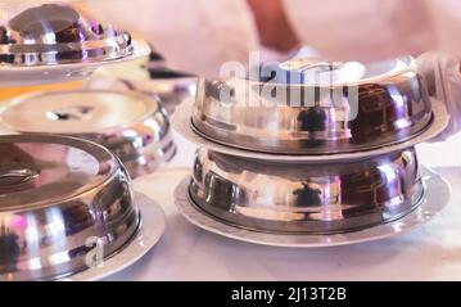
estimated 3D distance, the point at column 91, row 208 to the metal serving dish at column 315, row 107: 0.25 meters.
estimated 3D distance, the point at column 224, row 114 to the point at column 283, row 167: 0.08 meters.
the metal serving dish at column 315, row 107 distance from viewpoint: 1.20 meters.
